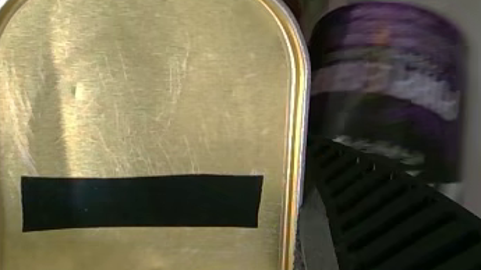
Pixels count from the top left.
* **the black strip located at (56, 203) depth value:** 3.6 in
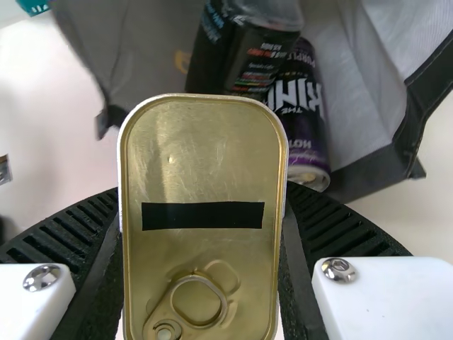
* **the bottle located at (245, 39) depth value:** 7.2 in
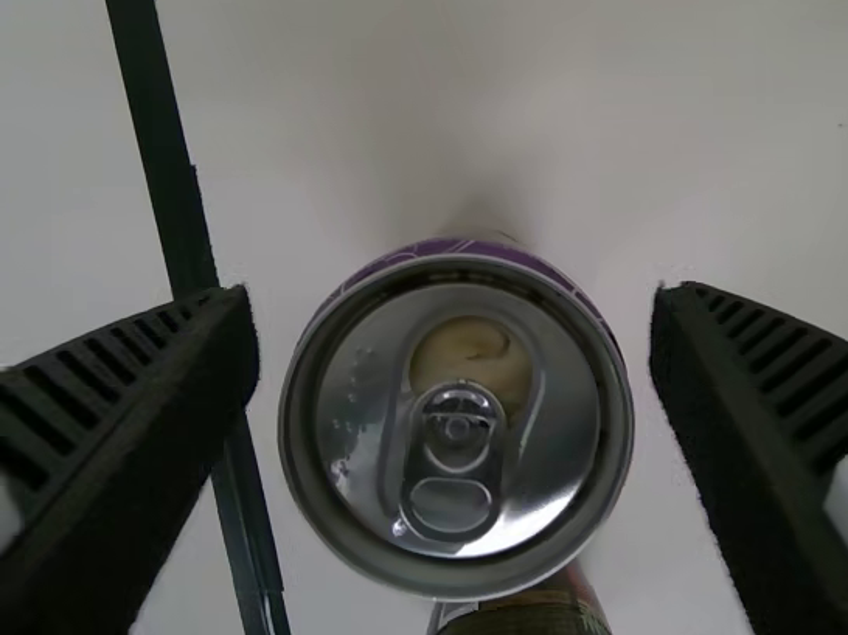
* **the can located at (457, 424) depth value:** 3.7 in
